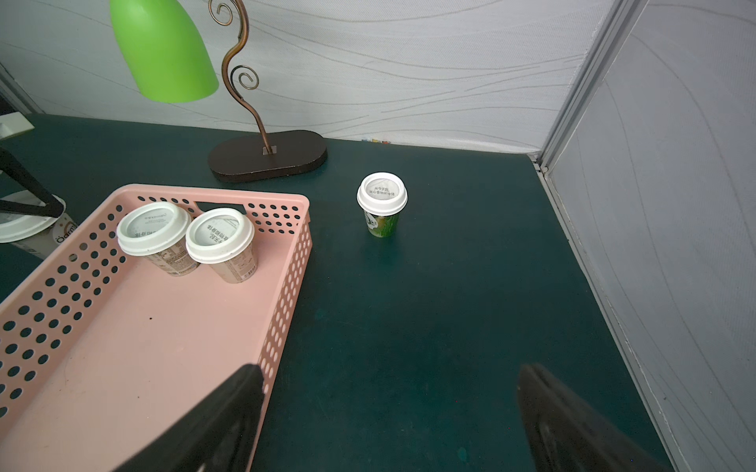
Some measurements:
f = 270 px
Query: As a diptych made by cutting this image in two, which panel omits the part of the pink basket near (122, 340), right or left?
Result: Right.
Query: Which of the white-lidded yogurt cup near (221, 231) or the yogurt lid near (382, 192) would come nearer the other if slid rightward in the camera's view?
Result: The white-lidded yogurt cup.
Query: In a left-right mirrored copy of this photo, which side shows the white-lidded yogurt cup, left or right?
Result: Right.
